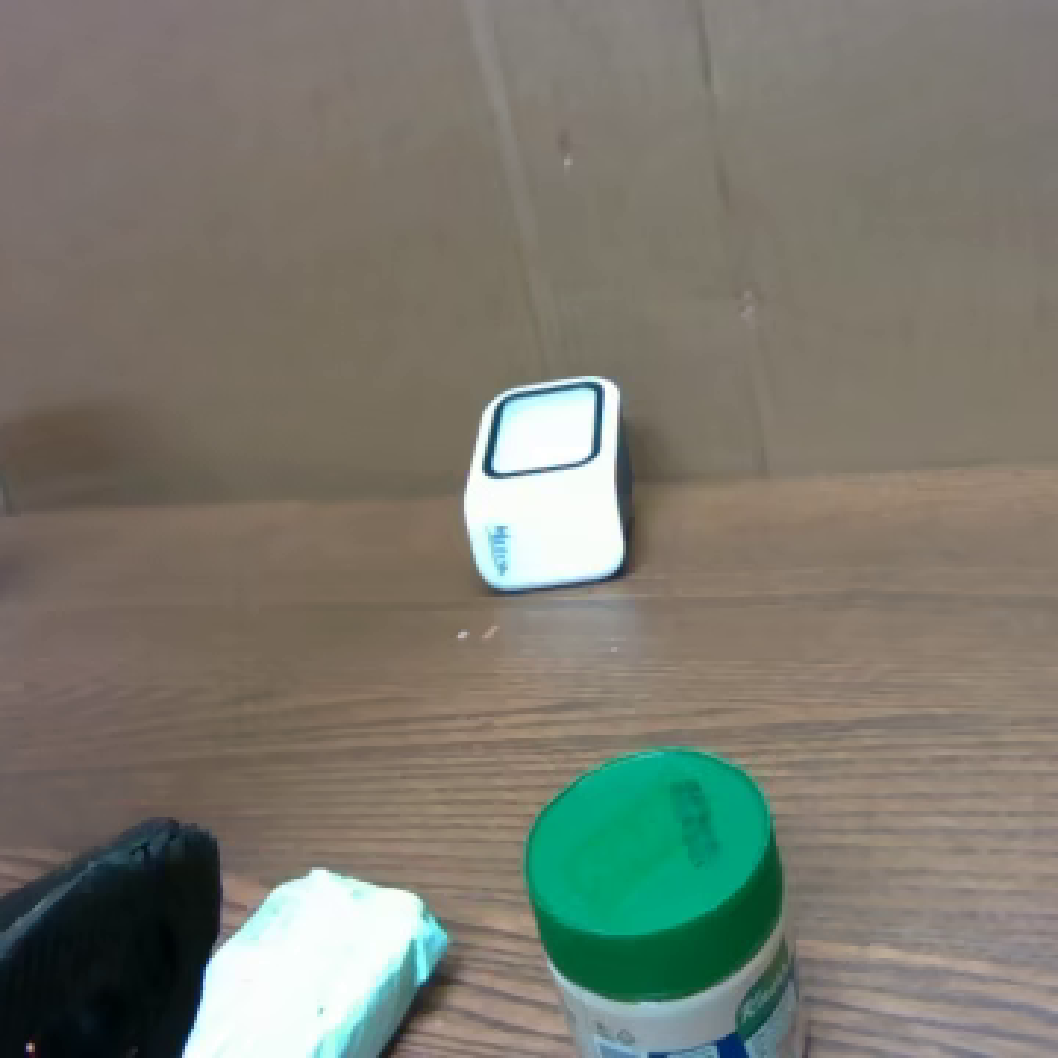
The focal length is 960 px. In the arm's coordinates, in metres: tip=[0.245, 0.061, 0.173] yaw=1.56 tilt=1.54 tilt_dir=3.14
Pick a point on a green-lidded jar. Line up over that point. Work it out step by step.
Green-lidded jar: pixel (659, 894)
Where the gripper would land: below the picture
Error right in the picture ≈ -0.023 m
Error up in the picture ≈ 0.096 m
Picture right, in the arm's axes = (cos(yaw), sin(yaw)) = (cos(1.56), sin(1.56)) = (0.011, 1.000)
Picture up, in the arm's axes = (-sin(yaw), cos(yaw)) = (-1.000, 0.011)
Move = error right × picture right + error up × picture up = -0.023 × (0.011, 1.000) + 0.096 × (-1.000, 0.011) = (-0.096, -0.022) m
Target = tip + move = (0.245, 0.061) + (-0.096, -0.022) = (0.149, 0.039) m
Distance to move = √((-0.096)² + (-0.022)²) = 0.098 m
Lined up already (within 0.02 m)? 0.098 ≥ 0.02, so no
